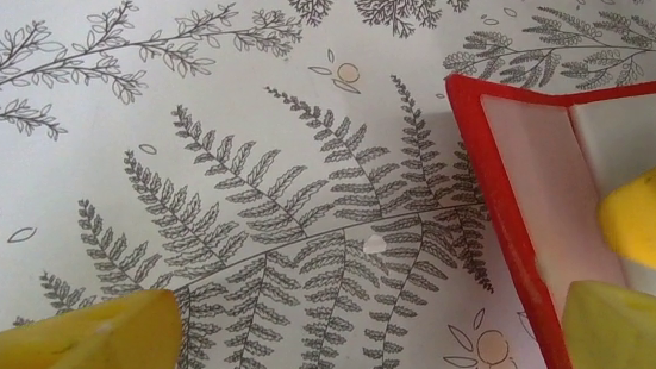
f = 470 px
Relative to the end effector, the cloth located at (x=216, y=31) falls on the left.
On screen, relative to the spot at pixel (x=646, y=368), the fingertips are higher.
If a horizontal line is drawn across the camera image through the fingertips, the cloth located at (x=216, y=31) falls above it.
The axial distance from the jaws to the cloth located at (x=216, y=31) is 3 inches.
